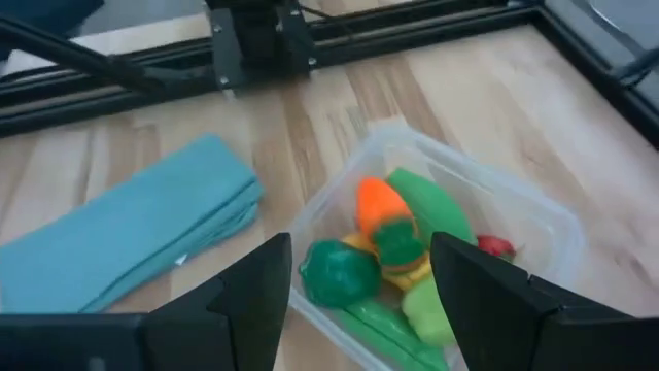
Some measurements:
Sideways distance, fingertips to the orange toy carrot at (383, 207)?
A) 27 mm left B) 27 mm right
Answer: B
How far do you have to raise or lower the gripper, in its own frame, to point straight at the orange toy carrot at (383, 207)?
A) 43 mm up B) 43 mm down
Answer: B
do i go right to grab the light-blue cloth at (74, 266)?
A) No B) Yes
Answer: A
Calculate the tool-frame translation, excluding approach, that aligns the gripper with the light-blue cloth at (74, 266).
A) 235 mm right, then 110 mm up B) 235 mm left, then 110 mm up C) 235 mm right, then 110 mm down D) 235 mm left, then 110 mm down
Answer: D
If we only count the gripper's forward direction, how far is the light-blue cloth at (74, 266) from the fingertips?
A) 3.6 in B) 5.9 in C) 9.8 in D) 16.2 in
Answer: B
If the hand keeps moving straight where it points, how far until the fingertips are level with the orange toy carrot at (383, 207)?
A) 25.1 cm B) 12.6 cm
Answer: B
